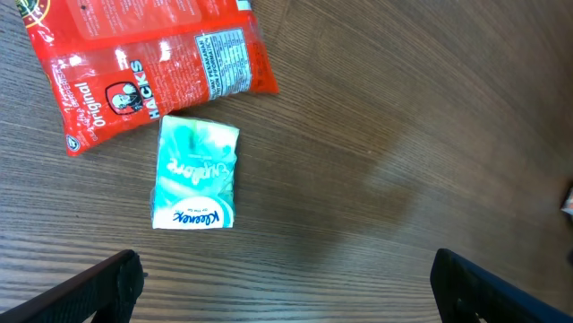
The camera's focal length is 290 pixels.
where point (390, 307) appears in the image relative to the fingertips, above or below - Below.
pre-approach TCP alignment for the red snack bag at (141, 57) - Left: 3.1 inches, up: 2.1 inches.
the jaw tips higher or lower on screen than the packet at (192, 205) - Lower.
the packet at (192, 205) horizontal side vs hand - Left.
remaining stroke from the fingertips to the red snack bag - 3.8 inches.
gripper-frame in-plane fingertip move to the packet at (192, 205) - Left: 2.4 inches, down: 1.4 inches.
